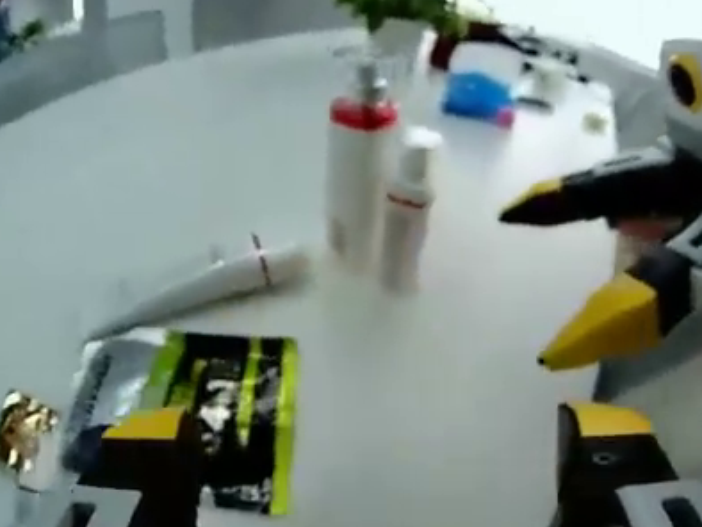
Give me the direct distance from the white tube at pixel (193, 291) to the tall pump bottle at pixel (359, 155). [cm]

14.9cm

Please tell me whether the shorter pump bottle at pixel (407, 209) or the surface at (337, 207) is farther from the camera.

the surface at (337, 207)

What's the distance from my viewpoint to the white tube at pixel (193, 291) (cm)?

25.5cm

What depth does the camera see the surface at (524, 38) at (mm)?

1173mm

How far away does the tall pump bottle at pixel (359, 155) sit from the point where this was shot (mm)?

240mm

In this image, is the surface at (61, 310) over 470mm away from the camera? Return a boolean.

false

